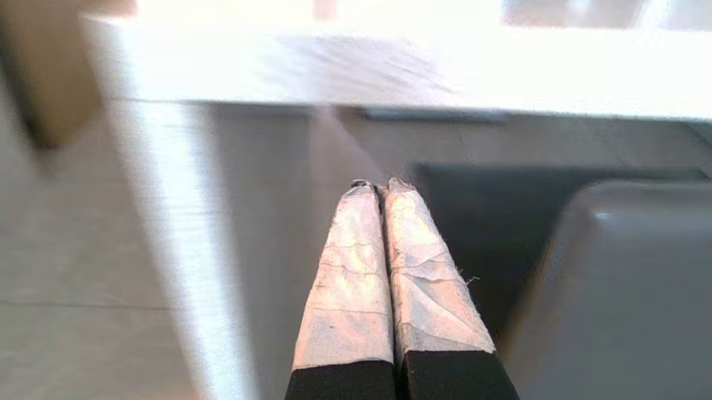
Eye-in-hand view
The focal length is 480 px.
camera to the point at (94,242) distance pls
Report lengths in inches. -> 55.4 inches.
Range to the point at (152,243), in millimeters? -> 1410 millimeters.
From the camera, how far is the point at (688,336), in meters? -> 0.277 meters.
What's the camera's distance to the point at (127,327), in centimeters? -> 114.7 centimeters.
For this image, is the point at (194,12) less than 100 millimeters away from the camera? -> Nope.
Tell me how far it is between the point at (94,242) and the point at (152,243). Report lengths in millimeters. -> 181 millimeters.
